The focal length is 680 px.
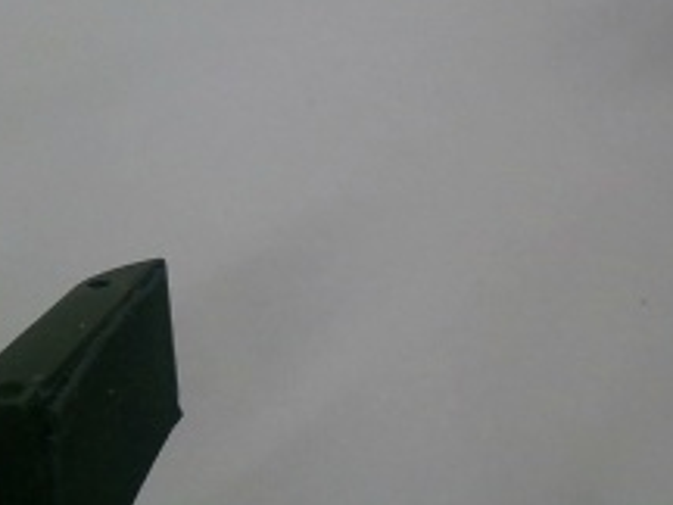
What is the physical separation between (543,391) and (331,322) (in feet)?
0.239

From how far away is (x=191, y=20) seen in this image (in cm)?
25.1

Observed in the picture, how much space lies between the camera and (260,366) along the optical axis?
0.195 metres

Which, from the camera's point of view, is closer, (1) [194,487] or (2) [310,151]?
(1) [194,487]

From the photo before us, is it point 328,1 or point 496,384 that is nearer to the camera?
point 496,384

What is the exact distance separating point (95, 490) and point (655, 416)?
0.201 meters

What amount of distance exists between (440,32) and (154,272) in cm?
22.1

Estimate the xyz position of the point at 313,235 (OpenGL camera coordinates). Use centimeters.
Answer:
(-0.7, 0.5, -22.0)

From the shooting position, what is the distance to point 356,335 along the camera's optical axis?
0.679ft

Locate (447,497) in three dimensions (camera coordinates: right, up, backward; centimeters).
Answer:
(3.2, -7.0, -19.0)

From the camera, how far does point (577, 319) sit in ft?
0.759

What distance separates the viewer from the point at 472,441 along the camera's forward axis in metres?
0.200

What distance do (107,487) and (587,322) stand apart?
0.192m

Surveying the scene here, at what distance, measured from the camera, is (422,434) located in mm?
197

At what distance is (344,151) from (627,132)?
13.1 centimetres

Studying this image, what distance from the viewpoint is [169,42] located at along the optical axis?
9.58 inches

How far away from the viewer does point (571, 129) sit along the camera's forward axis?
10.91 inches

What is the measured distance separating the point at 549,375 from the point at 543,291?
0.031 meters

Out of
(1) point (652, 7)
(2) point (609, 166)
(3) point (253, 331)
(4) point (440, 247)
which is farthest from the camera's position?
(1) point (652, 7)

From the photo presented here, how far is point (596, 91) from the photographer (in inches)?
11.52

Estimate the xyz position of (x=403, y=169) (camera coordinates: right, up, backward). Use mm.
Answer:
(24, 29, -243)

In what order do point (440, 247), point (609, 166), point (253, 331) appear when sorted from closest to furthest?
1. point (253, 331)
2. point (440, 247)
3. point (609, 166)

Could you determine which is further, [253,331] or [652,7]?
[652,7]
